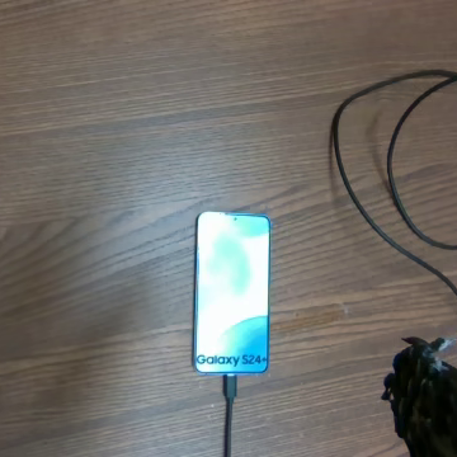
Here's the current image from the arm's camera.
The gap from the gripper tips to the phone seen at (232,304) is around 0.324 m.
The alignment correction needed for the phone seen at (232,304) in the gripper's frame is 0.063 m right and 0.175 m down.
